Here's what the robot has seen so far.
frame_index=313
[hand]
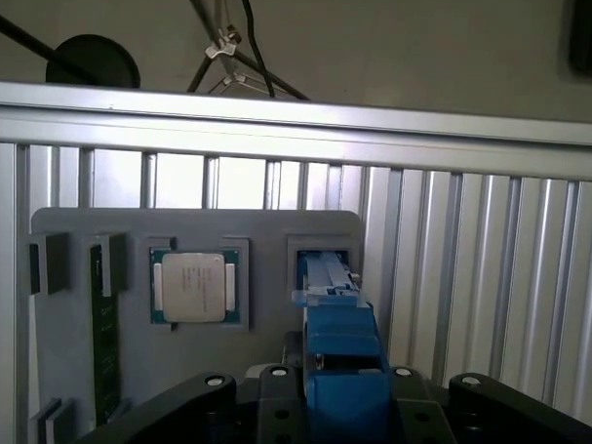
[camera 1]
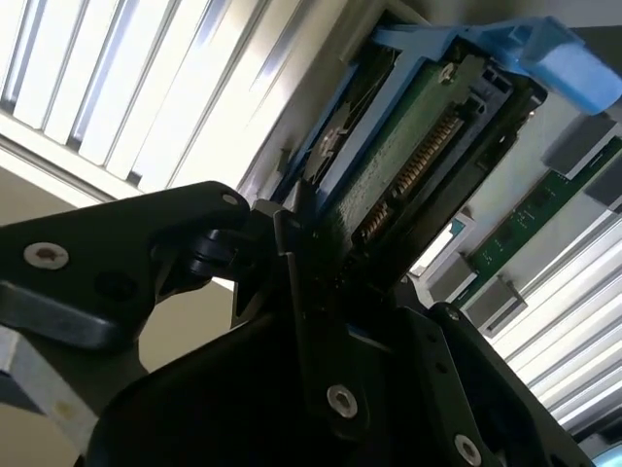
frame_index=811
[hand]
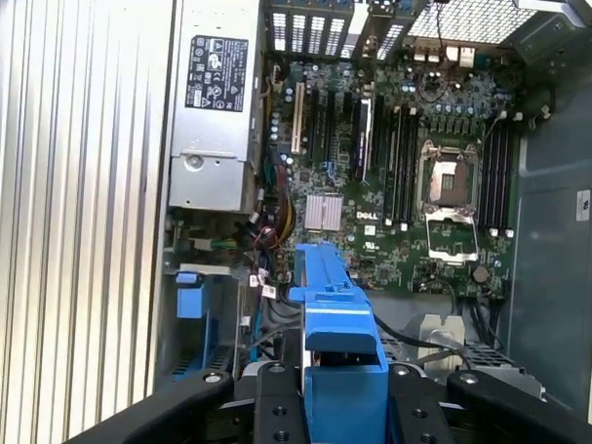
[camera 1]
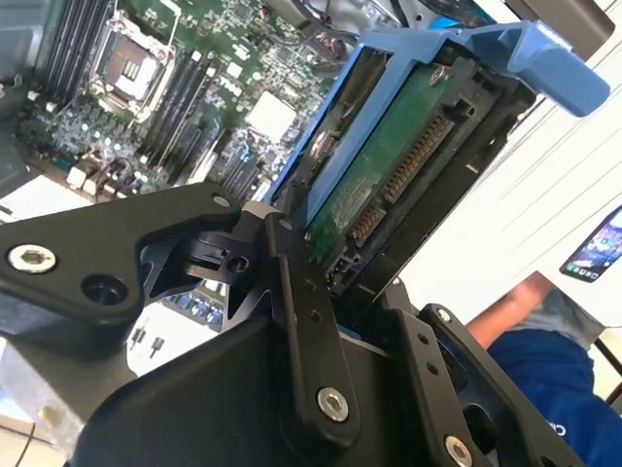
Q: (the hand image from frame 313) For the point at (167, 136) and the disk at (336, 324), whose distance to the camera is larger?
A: The point at (167, 136)
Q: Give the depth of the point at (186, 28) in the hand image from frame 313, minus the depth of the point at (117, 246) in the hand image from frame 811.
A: 0.500 m
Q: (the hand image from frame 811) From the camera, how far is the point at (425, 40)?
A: 0.460 m
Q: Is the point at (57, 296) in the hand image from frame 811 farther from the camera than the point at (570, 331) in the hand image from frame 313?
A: Yep
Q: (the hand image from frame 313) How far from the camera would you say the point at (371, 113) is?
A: 0.248 m
